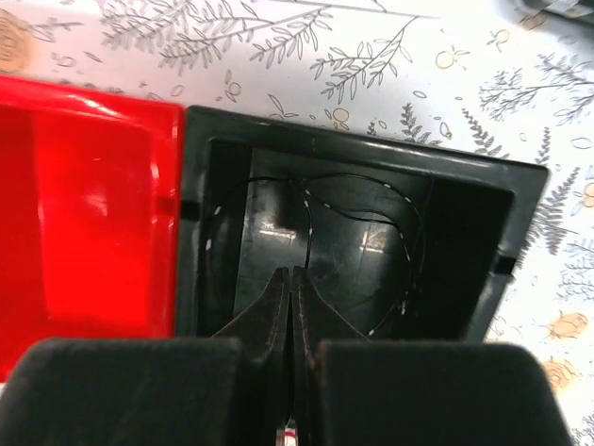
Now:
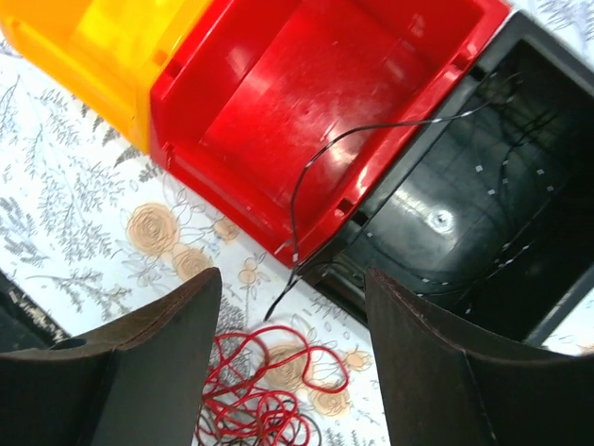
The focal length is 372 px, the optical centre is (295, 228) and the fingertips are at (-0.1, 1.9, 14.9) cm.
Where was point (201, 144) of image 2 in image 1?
[49, 319]
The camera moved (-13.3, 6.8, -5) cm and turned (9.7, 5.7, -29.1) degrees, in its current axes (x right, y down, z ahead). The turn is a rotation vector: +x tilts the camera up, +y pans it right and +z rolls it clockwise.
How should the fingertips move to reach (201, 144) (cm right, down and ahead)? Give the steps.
Same point in image 1: (49, 319)
Lens distortion: small
Corrected for the turn = (49, 319) rotated by (-9.7, -5.7, 29.1) degrees = (-47, 237)
Parallax in x = -47 - 201 = -248 px
Pixels from centre = -47 - 295 = -342 px
Depth = (focal length × move right - pixels from centre × move ahead) / parallax = (372 × (-13.3) - (-342) × (-5)) / (-248) = (-4947.6 - 1710) / (-248) = -6657.6 / (-248) = 26.8 cm
Right of the camera = (x - centre x) × depth / focal length = (201 - 295) × 26.8 / 372 = -6.8 cm
Down from the camera = (y - centre y) × depth / focal length = (144 - 228) × 26.8 / 372 = -6.1 cm
Offset = (right, down, depth) - fingertips = (-6.8, -6.1, 26.8) - (-0.1, 1.9, 14.9) = (-6.7, -8.0, 11.9) cm
Between the fingers? no
